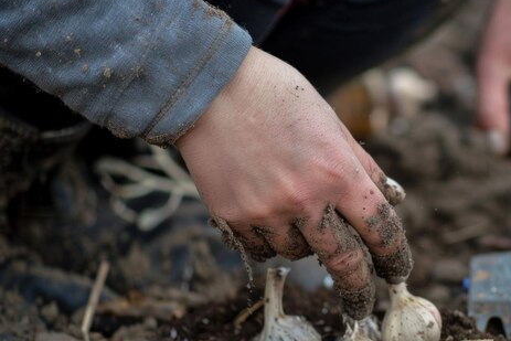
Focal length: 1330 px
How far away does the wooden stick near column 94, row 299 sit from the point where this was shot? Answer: The depth is 875 millimeters.
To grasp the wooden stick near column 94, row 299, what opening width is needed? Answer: Roughly 7 millimeters.
